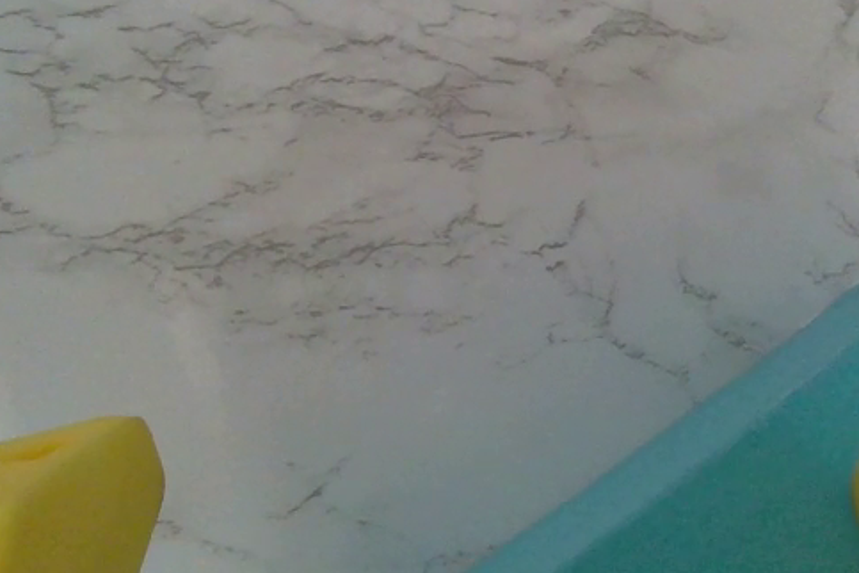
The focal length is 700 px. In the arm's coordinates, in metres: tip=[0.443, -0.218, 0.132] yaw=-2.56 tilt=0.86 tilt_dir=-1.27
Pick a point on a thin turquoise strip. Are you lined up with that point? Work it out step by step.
Thin turquoise strip: pixel (710, 556)
Where the gripper would land if lowered straight down: (384, 457)
Offset right in the image: about 0.024 m
Offset up in the image: about -0.011 m
Image right, in the arm's axes = (cos(yaw), sin(yaw)) = (cos(-2.56), sin(-2.56)) = (-0.836, -0.549)
Image up, in the arm's axes = (-sin(yaw), cos(yaw)) = (0.549, -0.836)
Move = offset right * image right + offset up * image up = 0.024 * (-0.836, -0.549) + (-0.011) * (0.549, -0.836) = (-0.026, -0.004) m
Target = tip + move = (0.443, -0.218) + (-0.026, -0.004) = (0.417, -0.222) m
Distance to move = sqrt((-0.026)^2 + (-0.004)^2) = 0.026 m
Lined up (within 0.02 m)? 0.026 >= 0.02, so no
